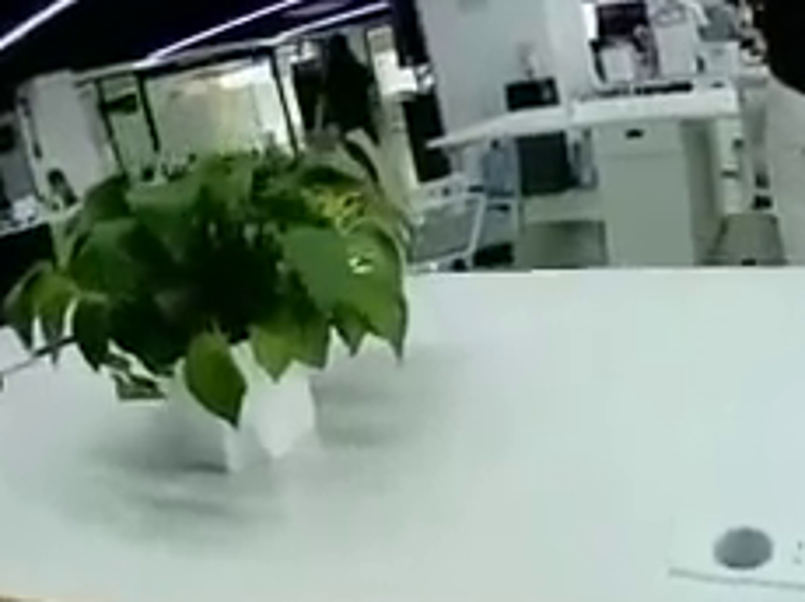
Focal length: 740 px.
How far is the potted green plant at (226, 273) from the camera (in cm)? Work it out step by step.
Physical span ≈ 22.7 cm
Opposite edges: (128, 175), (318, 365)
Span in the image = √((318 − 128)² + (365 − 175)²) = 269 px
Distance = focal length × physical span / span in the image = 740 × 22.7 / 269 = 62.4 cm
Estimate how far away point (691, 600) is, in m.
0.39
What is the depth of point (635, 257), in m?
3.03
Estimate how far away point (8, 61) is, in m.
5.35
